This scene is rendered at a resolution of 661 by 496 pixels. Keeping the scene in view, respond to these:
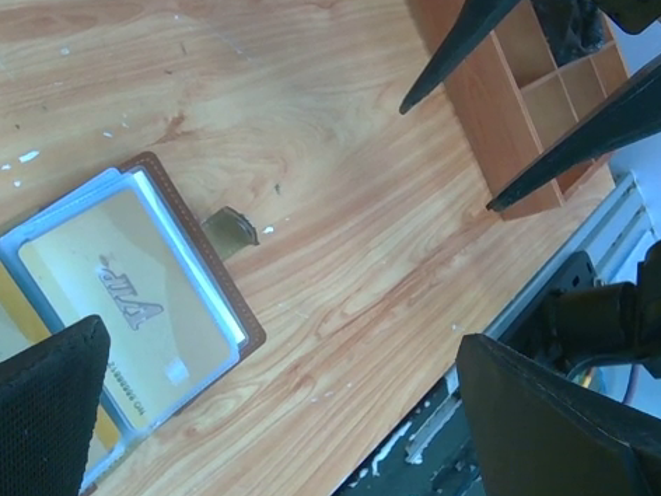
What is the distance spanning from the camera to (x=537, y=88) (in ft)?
1.648

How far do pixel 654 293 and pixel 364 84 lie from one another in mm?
240

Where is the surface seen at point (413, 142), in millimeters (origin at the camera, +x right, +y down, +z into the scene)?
(58, -74, 436)

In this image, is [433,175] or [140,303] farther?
[433,175]

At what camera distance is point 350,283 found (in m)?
0.359

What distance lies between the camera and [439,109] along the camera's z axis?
1.533ft

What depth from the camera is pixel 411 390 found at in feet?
1.230

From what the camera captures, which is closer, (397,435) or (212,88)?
(212,88)

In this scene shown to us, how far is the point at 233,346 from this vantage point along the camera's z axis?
0.268m

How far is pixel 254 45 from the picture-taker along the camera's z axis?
0.345 metres

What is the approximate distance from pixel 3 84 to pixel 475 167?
34.9 cm

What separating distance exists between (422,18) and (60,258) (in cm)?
34.7

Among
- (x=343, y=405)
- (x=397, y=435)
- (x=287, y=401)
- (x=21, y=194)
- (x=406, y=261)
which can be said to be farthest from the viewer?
(x=406, y=261)

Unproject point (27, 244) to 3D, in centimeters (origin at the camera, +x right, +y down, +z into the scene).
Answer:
(-11.4, -0.1, 22.0)

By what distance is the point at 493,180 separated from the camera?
1.600 ft

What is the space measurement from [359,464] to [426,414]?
6.6 cm

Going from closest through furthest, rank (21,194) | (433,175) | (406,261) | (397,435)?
1. (21,194)
2. (397,435)
3. (406,261)
4. (433,175)

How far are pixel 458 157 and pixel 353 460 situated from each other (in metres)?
0.248

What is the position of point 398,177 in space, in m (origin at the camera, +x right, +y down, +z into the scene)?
(0.045, -0.047, 0.413)

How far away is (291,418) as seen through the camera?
307 mm

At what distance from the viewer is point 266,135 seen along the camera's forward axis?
13.26 inches

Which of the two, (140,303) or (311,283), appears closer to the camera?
(140,303)

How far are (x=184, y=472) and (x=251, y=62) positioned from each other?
0.220 m
